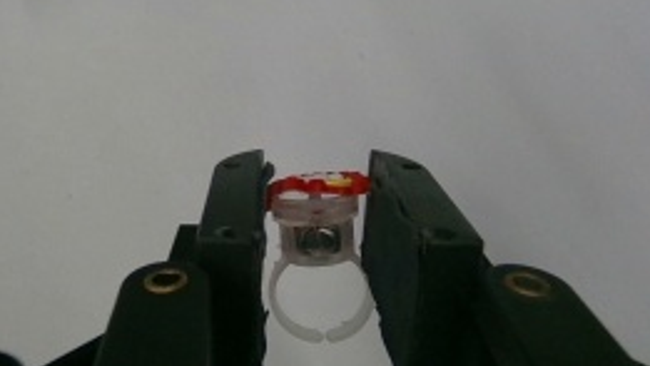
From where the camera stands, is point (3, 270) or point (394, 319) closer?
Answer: Should be point (394, 319).
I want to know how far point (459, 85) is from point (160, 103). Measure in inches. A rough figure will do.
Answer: ~5 inches
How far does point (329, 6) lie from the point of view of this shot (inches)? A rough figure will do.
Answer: Maybe 9 inches.
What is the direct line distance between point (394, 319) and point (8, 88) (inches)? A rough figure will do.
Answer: Straight line: 8 inches.
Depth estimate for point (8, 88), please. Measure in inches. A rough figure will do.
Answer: 9 inches from the camera.
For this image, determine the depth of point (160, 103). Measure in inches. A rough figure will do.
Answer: Close to 8 inches.
